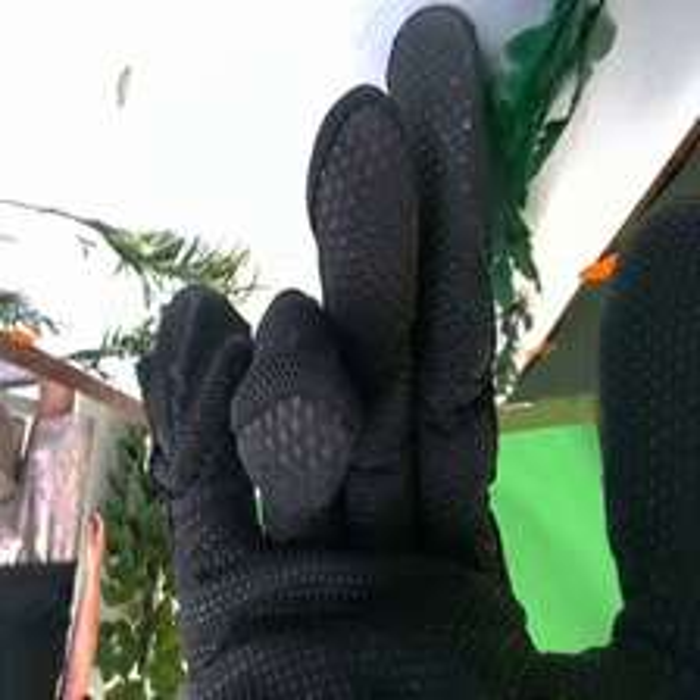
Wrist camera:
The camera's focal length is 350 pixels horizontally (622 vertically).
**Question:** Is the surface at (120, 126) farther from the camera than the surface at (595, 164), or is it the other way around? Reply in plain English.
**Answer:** Looking at the surface at (120, 126) and the surface at (595, 164), the one further back is the surface at (595, 164).

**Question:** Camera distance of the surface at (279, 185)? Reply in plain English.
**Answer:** The surface at (279, 185) lies at roughly 0.120 metres from the camera.

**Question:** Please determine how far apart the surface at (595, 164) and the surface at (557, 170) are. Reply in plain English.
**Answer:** The surface at (557, 170) lies at a distance from the surface at (595, 164) of about 0.013 metres.

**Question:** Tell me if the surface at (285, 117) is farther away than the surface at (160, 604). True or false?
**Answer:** false

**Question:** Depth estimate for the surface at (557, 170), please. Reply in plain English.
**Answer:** The camera depth at the surface at (557, 170) is 0.131 metres.

